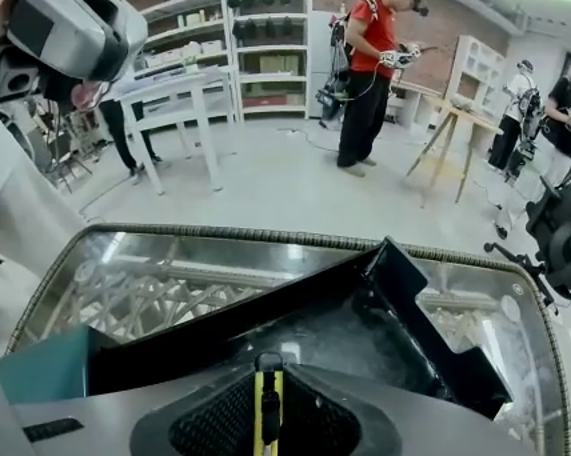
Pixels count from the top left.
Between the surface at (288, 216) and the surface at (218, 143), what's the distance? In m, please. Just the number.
1.48
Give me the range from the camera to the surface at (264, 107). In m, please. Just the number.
2.84
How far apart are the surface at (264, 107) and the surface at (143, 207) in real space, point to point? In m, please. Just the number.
2.33
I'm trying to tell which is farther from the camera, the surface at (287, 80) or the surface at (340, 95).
surface at (287, 80)
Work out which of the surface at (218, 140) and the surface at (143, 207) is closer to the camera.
surface at (143, 207)
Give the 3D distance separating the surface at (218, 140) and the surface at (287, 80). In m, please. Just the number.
1.41
